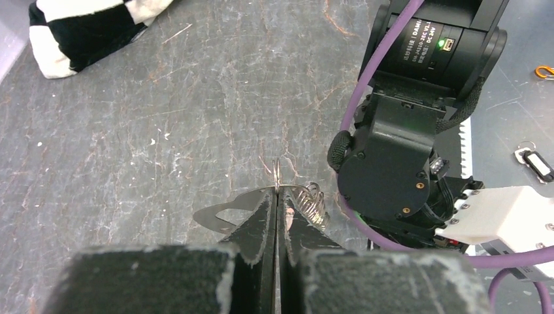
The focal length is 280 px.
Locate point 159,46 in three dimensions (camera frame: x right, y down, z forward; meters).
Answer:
(-0.233, -0.211, 0.534)

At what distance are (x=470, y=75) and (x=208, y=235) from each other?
1.139ft

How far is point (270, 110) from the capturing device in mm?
459

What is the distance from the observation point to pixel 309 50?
0.498 meters

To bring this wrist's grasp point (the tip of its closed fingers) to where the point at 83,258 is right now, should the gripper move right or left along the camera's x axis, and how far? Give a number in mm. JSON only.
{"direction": "left", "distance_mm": 22}

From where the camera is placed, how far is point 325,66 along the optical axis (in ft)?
1.582

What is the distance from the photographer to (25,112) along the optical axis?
0.503m

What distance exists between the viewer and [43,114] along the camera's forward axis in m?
0.499

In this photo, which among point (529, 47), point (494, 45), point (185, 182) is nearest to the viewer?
point (494, 45)

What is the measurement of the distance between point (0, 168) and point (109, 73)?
23.4 cm

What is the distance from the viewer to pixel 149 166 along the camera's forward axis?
1.445ft

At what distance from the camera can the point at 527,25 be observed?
47.4 cm

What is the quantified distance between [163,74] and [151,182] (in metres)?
0.203

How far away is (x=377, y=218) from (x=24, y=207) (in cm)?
52.5

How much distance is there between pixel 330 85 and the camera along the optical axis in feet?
1.530

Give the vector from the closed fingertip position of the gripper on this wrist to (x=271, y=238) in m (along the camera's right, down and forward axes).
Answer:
(-0.001, 0.005, -0.065)

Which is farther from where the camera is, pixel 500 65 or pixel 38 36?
pixel 38 36

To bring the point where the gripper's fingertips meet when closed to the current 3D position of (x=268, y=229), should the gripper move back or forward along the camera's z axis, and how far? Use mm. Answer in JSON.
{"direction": "back", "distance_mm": 57}

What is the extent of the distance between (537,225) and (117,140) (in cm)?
53.0

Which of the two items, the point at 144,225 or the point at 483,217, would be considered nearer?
the point at 483,217

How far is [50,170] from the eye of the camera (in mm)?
454

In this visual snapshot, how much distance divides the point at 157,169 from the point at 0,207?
0.252 meters

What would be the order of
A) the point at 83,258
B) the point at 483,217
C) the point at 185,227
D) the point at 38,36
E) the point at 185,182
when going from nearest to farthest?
1. the point at 83,258
2. the point at 483,217
3. the point at 185,227
4. the point at 185,182
5. the point at 38,36

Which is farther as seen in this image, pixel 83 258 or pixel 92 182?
pixel 92 182

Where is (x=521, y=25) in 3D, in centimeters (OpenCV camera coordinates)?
(40.8, -22.4, 47.6)

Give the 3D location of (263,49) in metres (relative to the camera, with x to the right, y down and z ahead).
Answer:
(-0.032, -0.196, 0.508)

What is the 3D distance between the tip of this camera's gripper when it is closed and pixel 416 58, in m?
0.135
